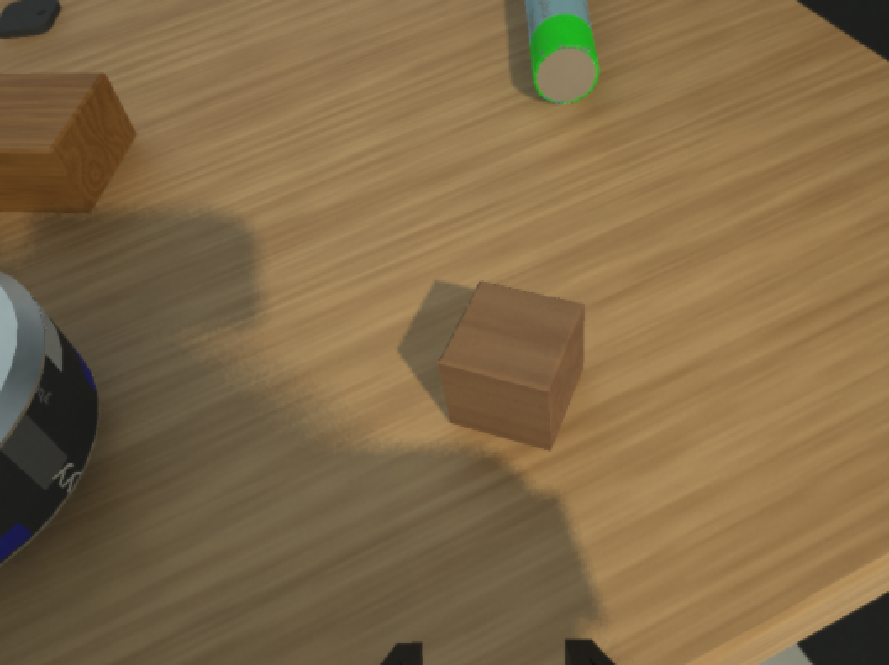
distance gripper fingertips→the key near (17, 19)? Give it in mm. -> 349 millimeters, roughly.
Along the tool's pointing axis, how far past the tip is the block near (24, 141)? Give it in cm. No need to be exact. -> Close to 15 centimeters.
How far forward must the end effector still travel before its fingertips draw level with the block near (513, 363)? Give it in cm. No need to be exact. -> Around 7 centimeters forward.
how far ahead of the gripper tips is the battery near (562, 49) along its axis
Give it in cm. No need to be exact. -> Still 16 centimeters.
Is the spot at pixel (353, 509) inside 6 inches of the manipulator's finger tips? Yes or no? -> yes
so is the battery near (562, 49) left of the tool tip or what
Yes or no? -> no
